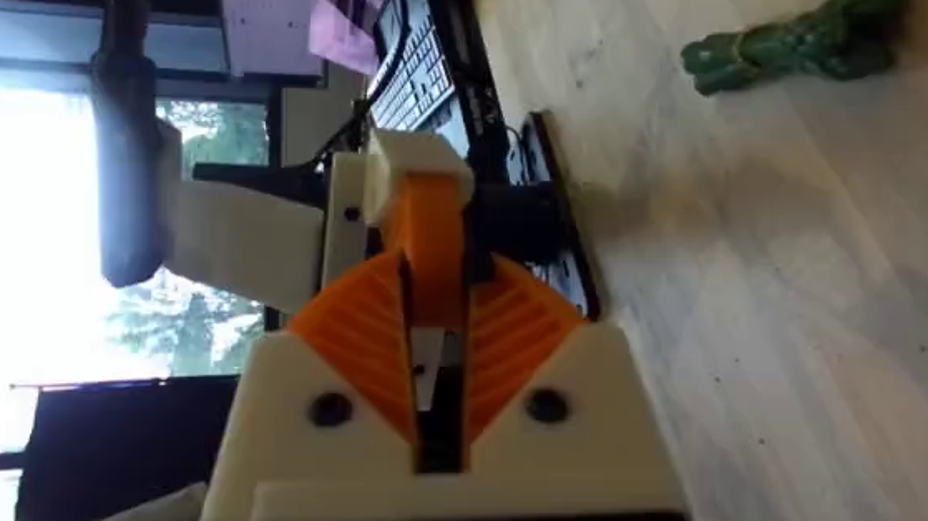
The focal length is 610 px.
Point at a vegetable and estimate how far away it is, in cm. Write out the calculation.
Pixel: (797, 42)
Opposite edges: (685, 68), (899, 25)
Size in the image = √((899 - 685)² + (68 - 25)²) = 218 px
True size ≈ 9.1 cm
Distance = focal length × true size / size in the image = 610 × 9.1 / 218 = 25.5 cm
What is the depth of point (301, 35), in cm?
207.4
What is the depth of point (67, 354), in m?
2.561
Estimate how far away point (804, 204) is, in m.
0.268
